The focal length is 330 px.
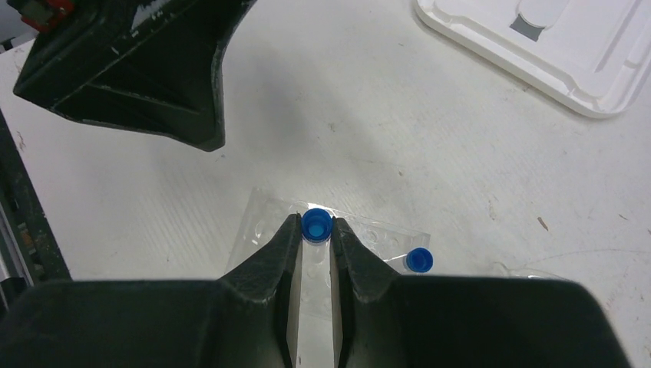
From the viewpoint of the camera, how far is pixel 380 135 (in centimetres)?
29.3

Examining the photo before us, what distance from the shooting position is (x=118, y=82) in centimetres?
12.0

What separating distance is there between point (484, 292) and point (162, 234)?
0.279m

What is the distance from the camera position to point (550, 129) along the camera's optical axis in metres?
0.296

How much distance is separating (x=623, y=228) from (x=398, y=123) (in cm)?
20.6

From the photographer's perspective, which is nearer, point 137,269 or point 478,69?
point 137,269

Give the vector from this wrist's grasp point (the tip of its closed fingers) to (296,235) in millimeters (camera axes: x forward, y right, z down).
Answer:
(-32, -6, 0)

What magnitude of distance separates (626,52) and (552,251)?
0.688 ft

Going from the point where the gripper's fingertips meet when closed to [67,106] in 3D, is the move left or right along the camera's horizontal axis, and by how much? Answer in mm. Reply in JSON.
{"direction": "left", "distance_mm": 88}

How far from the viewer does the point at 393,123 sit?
296 millimetres

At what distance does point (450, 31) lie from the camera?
311mm

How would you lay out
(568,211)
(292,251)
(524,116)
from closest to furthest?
(292,251)
(568,211)
(524,116)

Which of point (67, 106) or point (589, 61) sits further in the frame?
point (589, 61)

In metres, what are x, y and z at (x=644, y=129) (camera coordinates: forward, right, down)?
(0.297, 0.290, -0.048)

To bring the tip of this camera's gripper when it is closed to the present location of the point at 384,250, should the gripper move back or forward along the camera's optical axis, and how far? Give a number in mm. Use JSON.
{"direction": "forward", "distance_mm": 118}

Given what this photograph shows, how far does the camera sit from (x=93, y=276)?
0.259m

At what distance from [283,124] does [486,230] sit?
0.193 metres

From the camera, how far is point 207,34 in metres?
0.110

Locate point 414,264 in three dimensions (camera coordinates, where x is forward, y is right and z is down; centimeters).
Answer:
(18.1, 5.0, 4.4)

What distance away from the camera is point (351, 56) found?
0.313 m

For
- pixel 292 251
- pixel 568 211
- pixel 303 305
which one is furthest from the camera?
pixel 568 211

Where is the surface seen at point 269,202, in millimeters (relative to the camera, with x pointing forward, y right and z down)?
(276, -45, 16)

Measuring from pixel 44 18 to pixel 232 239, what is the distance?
0.614 feet

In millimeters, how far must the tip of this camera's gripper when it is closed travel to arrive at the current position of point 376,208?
135

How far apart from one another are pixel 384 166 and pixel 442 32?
14.7cm

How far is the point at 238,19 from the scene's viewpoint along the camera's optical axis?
102 mm

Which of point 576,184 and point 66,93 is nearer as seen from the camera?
point 66,93
